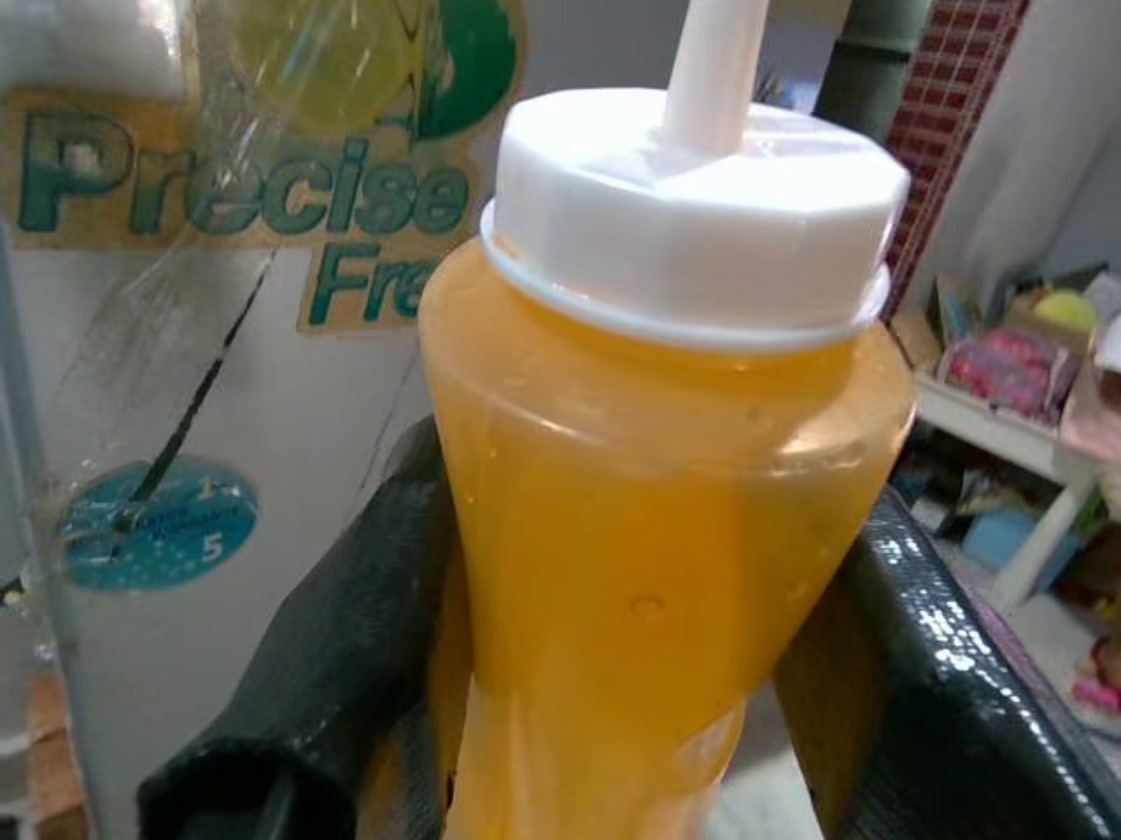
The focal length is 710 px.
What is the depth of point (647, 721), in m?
0.07
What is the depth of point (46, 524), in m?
0.28
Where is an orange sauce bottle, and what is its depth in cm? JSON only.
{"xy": [657, 525], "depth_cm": 5.6}
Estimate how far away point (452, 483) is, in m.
0.07
